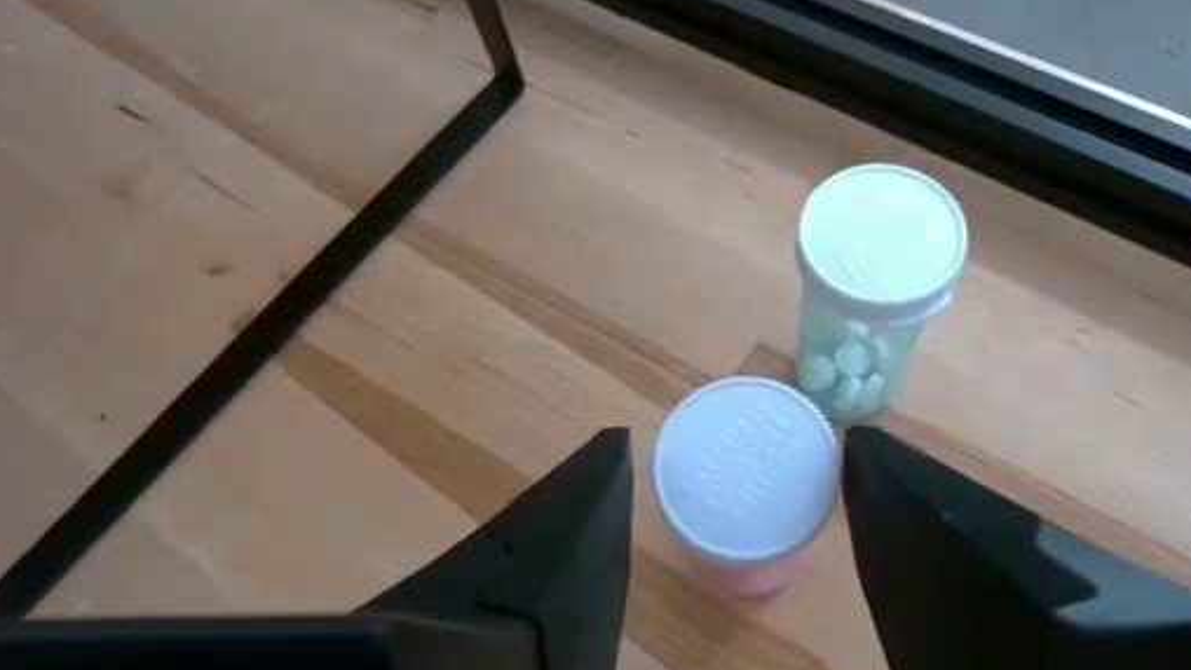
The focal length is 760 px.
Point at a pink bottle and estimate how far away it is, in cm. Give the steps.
Pixel: (746, 518)
Endpoints: (692, 556), (796, 389)
Size in the image = sqrt((796 - 692)^2 + (556 - 389)^2) = 197 px
True size: about 2.8 cm
Distance from the camera = focal length * true size / size in the image = 760 * 2.8 / 197 = 10.8 cm
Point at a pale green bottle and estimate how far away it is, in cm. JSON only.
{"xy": [873, 289], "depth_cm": 11.4}
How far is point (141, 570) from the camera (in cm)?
16.5
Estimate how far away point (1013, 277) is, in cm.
17.9
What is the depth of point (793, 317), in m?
0.180
